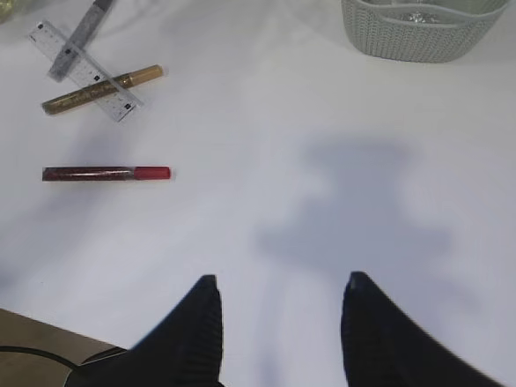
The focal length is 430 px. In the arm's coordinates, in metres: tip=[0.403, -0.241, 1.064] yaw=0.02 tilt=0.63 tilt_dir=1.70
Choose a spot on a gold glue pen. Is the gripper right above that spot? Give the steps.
Gold glue pen: at (94, 92)
Where the gripper would land: (298, 282)
Offset right in the picture ≈ -0.213 m
Offset up in the picture ≈ 0.202 m
Picture right, in the arm's axes = (cos(yaw), sin(yaw)) = (cos(0.02), sin(0.02)) = (1.000, 0.020)
Picture up, in the arm's axes = (-sin(yaw), cos(yaw)) = (-0.020, 1.000)
Move = offset right · picture right + offset up · picture up = -0.213 · (1.000, 0.020) + 0.202 · (-0.020, 1.000) = (-0.217, 0.198) m
Goal = tip + move = (0.403, -0.241) + (-0.217, 0.198) = (0.186, -0.043) m
Length of the move = √((-0.217)² + 0.198²) = 0.294 m
Lined up (within 0.02 m)? 0.294 ≥ 0.02, so no
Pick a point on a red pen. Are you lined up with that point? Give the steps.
Red pen: at (100, 172)
Where the gripper would land: (298, 282)
Offset right in the picture ≈ -0.196 m
Offset up in the picture ≈ 0.112 m
Picture right, in the arm's axes = (cos(yaw), sin(yaw)) = (cos(0.02), sin(0.02)) = (1.000, 0.020)
Picture up, in the arm's axes = (-sin(yaw), cos(yaw)) = (-0.020, 1.000)
Move = offset right · picture right + offset up · picture up = -0.196 · (1.000, 0.020) + 0.112 · (-0.020, 1.000) = (-0.198, 0.108) m
Goal = tip + move = (0.403, -0.241) + (-0.198, 0.108) = (0.205, -0.133) m
Length of the move = √((-0.198)² + 0.108²) = 0.226 m
Lined up (within 0.02 m)? 0.226 ≥ 0.02, so no
